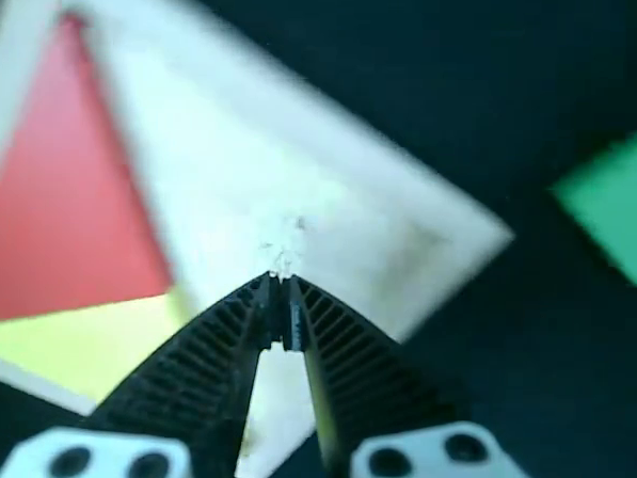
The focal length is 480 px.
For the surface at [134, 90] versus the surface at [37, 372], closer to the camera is the surface at [134, 90].
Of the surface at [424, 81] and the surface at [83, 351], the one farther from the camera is the surface at [83, 351].
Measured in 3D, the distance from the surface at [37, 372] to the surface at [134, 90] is 10.1 centimeters.
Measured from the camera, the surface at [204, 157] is 11.8 centimeters away.
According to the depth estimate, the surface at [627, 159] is 11.4 centimeters from the camera.
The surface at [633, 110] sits 11.1 centimeters from the camera.
